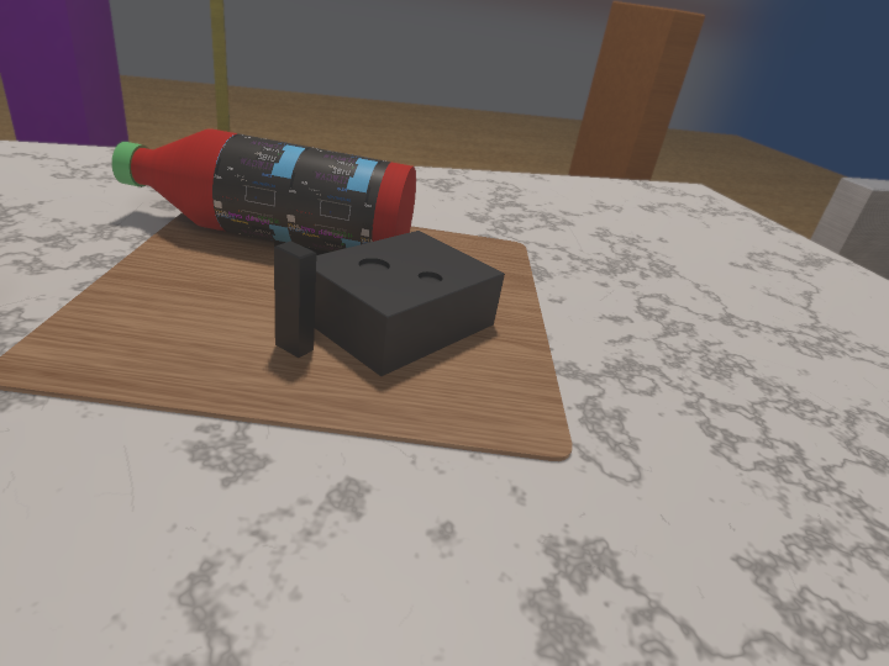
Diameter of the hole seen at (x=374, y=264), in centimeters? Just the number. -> 2
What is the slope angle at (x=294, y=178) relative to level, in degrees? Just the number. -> 51
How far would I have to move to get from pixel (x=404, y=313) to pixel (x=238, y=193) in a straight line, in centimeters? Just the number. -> 17
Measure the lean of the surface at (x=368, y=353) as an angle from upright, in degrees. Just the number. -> 0
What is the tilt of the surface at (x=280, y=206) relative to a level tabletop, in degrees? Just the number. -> 84
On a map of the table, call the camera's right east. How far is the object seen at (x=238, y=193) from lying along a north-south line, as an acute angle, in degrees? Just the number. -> 87
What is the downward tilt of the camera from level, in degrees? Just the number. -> 31
